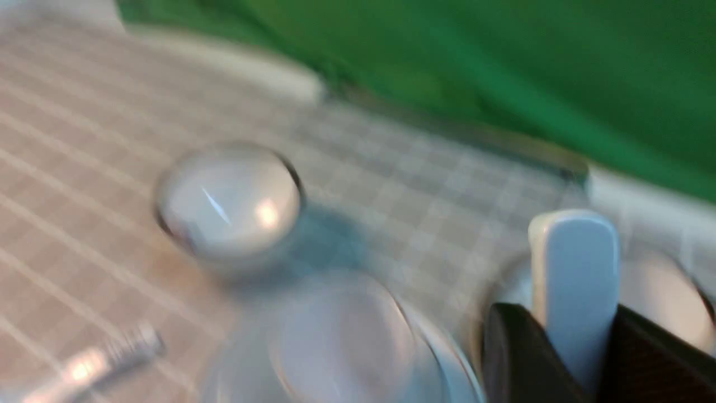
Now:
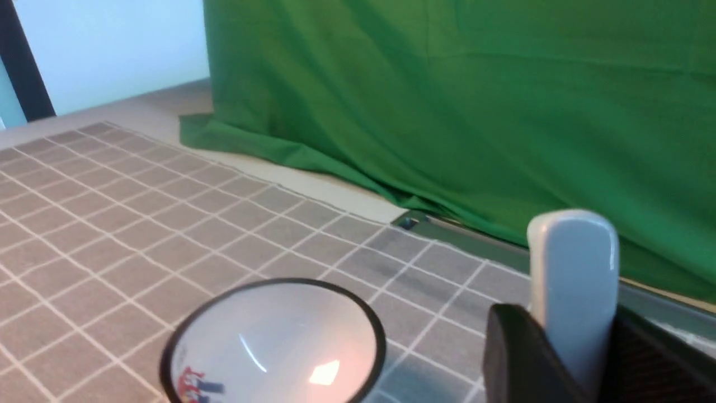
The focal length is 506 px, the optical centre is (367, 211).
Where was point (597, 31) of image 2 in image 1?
out of view
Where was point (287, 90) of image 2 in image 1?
out of view
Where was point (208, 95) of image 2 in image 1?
out of view
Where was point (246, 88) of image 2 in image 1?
out of view
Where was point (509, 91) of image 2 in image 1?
out of view
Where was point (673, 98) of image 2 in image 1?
out of view
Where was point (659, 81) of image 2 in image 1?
out of view
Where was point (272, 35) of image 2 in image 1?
out of view
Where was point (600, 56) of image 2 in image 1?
out of view
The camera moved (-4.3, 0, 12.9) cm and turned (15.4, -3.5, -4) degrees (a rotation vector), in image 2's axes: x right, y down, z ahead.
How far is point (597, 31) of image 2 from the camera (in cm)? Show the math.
Same point in image 1: out of view, so can't triangulate
Depth by eye: about 34.7 cm
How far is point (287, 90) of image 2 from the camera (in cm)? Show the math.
Same point in image 1: out of view, so can't triangulate
Depth by eye: about 55.0 cm
